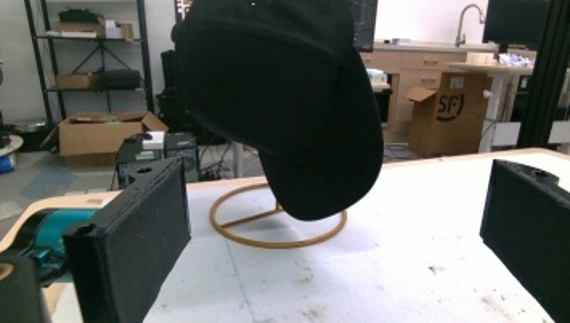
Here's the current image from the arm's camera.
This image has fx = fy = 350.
Operator: Looking at this photo, what's the depth of the black cap at (281, 85)?
Robot: 0.28 m.
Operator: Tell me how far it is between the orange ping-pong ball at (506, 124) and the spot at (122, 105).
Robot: No orange ping-pong ball in this image.
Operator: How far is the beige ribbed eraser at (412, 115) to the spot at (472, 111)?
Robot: No beige ribbed eraser in this image.
